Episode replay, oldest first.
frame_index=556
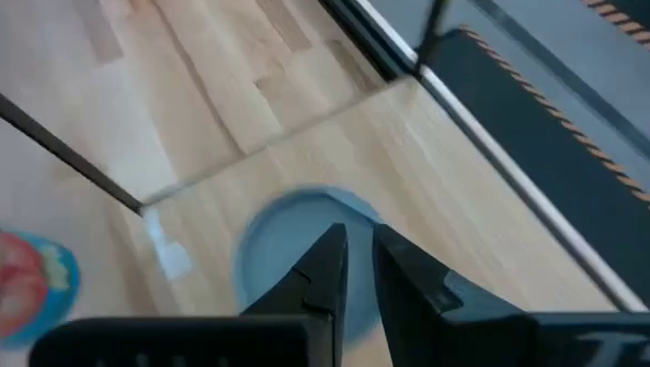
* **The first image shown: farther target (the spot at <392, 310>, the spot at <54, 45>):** The spot at <54, 45>
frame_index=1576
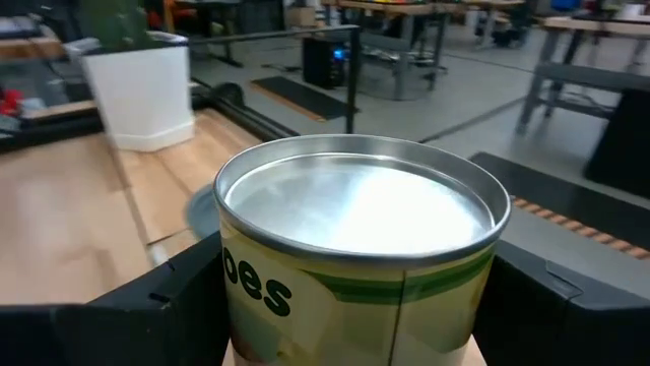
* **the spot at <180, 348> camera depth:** 6.3 centimeters
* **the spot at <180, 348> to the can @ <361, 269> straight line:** 3.8 centimeters
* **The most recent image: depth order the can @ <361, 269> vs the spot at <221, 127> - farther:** The spot at <221, 127>
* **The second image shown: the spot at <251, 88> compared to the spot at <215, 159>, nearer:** The spot at <215, 159>
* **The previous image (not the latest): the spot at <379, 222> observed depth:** 20.0 centimeters
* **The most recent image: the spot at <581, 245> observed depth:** 146.9 centimeters
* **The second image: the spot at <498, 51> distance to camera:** 450.3 centimeters
